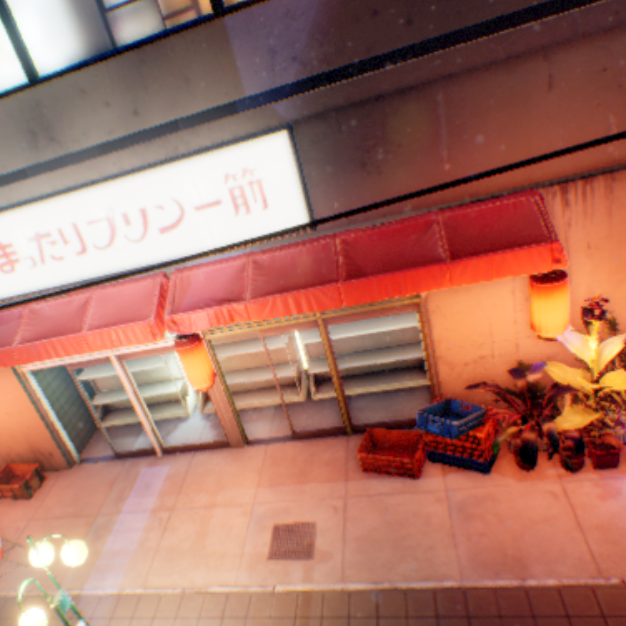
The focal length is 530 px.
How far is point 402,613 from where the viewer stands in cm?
649

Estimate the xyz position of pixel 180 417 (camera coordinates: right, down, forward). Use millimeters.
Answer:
(-2945, 2295, 11301)

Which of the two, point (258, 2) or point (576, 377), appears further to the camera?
point (576, 377)

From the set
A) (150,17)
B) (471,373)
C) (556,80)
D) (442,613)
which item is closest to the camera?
(442,613)

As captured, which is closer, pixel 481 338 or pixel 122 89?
pixel 122 89

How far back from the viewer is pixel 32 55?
781cm

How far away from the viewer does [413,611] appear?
6.49 metres

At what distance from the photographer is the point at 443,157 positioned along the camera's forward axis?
7.46 m

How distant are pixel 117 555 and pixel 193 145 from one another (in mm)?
6482

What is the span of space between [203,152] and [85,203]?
211 cm

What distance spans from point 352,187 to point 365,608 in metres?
5.56

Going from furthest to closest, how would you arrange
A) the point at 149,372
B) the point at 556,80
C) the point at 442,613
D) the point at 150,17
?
the point at 149,372
the point at 150,17
the point at 556,80
the point at 442,613

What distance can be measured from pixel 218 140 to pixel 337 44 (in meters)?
1.88

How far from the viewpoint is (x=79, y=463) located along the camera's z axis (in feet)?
34.7

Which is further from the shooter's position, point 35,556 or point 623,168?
point 623,168

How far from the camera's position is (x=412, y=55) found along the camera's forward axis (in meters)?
6.67

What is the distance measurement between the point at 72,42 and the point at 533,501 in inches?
366

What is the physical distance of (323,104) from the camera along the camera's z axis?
6.96 metres

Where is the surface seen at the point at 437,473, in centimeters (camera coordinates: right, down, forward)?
(185, 249, 839)

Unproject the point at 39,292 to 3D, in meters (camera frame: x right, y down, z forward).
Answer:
(-4.81, -0.36, 8.79)

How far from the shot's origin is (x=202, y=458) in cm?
988

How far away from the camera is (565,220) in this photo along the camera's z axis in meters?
7.47

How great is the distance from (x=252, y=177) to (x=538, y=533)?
610 centimetres
